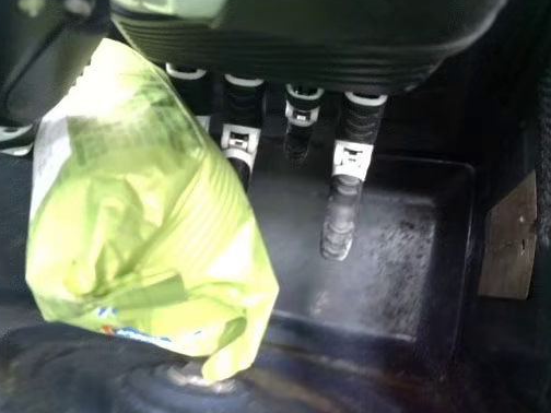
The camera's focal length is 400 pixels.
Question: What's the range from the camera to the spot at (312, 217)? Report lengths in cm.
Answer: 40.1 centimetres

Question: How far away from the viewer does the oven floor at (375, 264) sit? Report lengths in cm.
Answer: 36.9 centimetres

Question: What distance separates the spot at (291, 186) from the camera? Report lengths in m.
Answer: 0.414 metres

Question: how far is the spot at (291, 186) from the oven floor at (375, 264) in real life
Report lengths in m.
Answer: 0.118 metres

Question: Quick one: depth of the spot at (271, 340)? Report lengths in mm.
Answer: 356 millimetres

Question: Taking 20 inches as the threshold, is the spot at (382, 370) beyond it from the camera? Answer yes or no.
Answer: No

